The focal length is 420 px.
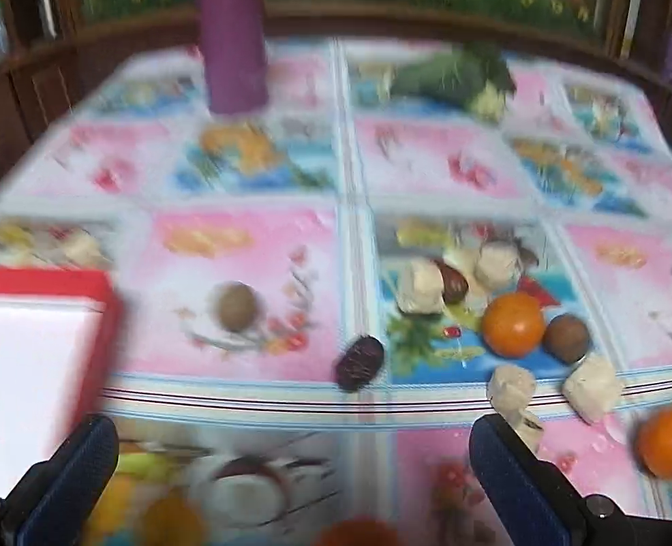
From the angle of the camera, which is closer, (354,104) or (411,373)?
(411,373)

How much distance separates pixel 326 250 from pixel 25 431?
18.9 cm

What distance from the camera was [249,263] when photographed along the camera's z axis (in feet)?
0.77

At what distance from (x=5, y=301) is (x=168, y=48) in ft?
3.91

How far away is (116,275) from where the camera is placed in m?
0.23

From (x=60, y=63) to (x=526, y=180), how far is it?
1408 mm

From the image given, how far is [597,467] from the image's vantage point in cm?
15.2

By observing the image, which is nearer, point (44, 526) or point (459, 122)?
point (44, 526)

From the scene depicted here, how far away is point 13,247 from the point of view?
235mm

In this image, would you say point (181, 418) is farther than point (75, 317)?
No

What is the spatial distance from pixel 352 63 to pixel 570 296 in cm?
38.1

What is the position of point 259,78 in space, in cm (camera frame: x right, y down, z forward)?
(-7.0, -18.9, 37.2)

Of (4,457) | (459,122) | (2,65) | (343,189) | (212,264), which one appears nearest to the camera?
(4,457)

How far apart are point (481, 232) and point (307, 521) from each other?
0.671 feet

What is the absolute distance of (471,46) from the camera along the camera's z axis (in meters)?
0.39

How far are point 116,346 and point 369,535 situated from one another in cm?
14.6

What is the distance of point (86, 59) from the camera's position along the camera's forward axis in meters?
1.08

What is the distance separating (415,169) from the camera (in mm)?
319

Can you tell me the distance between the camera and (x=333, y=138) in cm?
35.4

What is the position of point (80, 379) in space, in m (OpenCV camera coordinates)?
(-0.101, 0.042, 0.142)

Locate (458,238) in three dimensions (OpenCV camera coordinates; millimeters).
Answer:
(78, -22, 259)

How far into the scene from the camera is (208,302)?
0.21m

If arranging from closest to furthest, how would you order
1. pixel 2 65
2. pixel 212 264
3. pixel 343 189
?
pixel 212 264 → pixel 343 189 → pixel 2 65
